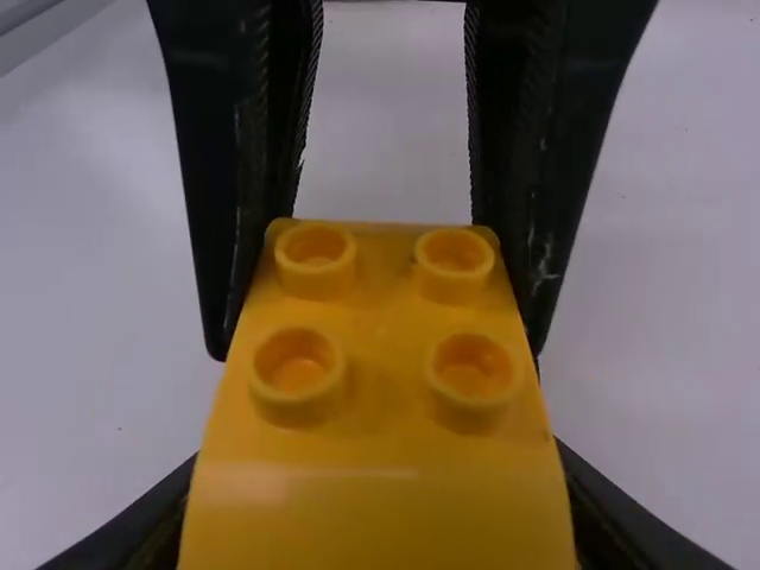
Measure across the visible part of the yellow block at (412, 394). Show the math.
Actual size ≈ 3.7 cm
Edge pixels: (217, 394), (539, 394)
Size in the image = 539 - 217 = 322 px
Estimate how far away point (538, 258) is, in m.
0.06
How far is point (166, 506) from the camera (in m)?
0.07
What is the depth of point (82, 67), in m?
0.28
